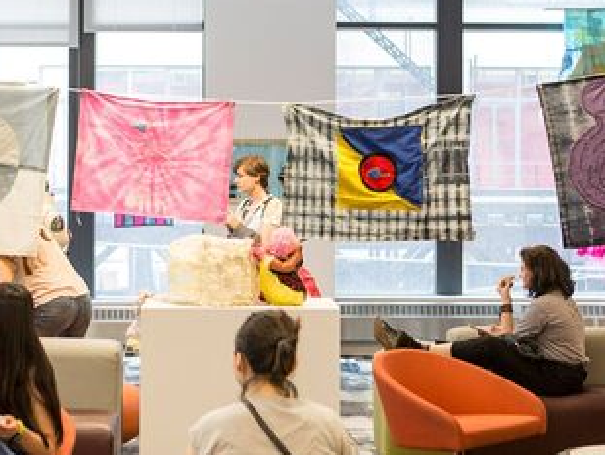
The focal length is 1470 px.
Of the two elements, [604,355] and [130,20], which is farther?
[130,20]

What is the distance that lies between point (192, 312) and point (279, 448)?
257 centimetres

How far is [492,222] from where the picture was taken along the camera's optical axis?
13228mm

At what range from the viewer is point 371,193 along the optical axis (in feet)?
28.9

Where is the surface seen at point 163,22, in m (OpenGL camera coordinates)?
(-1.21, 1.78, -12.73)

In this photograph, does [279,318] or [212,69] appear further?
[212,69]

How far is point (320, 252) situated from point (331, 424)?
817 centimetres

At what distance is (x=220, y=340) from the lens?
6592mm

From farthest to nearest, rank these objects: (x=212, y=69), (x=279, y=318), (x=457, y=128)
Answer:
(x=212, y=69) → (x=457, y=128) → (x=279, y=318)

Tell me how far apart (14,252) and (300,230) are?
73.1 inches

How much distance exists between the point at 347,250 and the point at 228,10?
7.74 feet

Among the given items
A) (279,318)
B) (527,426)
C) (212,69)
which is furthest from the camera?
(212,69)

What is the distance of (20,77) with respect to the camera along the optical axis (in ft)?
41.9

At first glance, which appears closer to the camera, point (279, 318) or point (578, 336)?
point (279, 318)

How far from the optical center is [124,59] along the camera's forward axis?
12950mm

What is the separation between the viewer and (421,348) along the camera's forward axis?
8.43 meters

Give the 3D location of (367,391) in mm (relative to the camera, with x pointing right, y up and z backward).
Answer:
(461, -1172, -10705)

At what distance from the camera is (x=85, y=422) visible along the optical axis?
681 cm

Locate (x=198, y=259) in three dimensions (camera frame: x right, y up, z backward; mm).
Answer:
(-468, -145, -6643)

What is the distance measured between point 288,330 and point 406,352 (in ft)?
11.2

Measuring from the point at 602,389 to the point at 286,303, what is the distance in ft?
7.02

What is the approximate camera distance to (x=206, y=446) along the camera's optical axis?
4.07m

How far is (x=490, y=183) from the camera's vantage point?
43.4 feet
